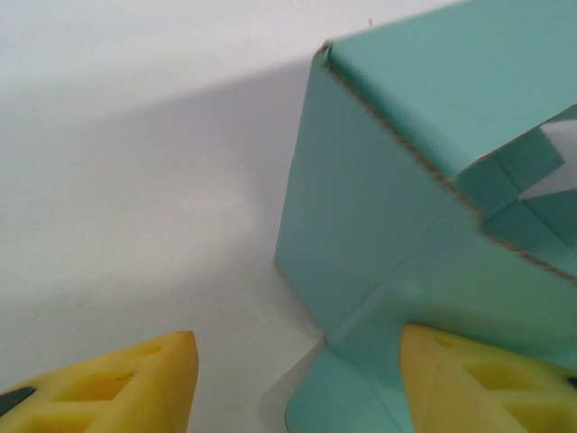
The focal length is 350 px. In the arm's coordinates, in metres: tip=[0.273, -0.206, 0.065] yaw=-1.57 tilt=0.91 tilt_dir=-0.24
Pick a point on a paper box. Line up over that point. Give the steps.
Paper box: pixel (407, 225)
Where the gripper would land: (253, 355)
Error right in the picture ~ 0.012 m
Error up in the picture ~ 0.021 m
Picture right, in the arm's axes = (cos(yaw), sin(yaw)) = (cos(-1.57), sin(-1.57)) = (0.001, -1.000)
Picture up, in the arm's axes = (-sin(yaw), cos(yaw)) = (1.000, 0.001)
Move = error right * picture right + error up * picture up = 0.012 * (0.001, -1.000) + 0.021 * (1.000, 0.001) = (0.021, -0.012) m
Target = tip + move = (0.273, -0.206) + (0.021, -0.012) = (0.294, -0.218) m
Distance to move = sqrt(0.021**2 + (-0.012)**2) = 0.024 m
Already lined up (within 0.02 m)? 0.024 >= 0.02, so no
